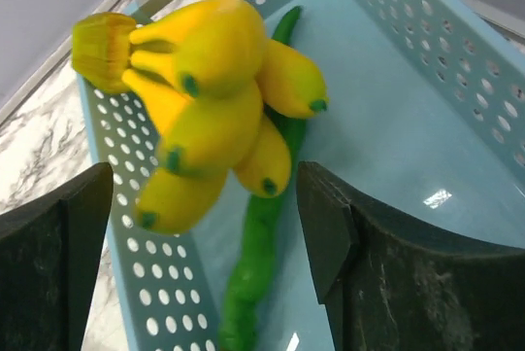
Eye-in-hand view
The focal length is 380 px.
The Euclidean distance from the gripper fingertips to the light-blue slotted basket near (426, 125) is 15.5 centimeters.
